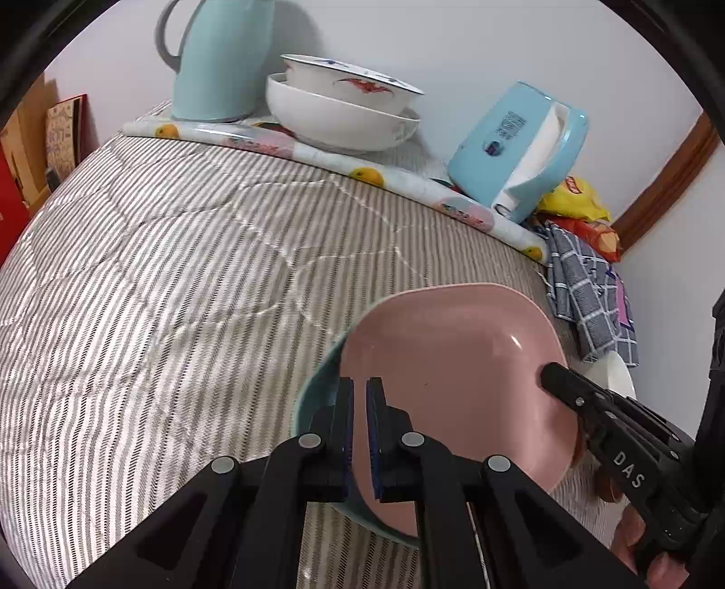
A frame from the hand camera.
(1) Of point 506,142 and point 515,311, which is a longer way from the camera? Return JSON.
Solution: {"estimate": "point 506,142"}
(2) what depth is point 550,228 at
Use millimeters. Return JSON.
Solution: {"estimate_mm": 308}
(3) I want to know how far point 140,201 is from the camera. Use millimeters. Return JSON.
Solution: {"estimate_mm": 178}
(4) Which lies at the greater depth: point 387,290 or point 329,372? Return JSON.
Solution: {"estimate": "point 387,290"}
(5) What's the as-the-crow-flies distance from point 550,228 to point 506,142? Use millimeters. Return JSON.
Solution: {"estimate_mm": 134}
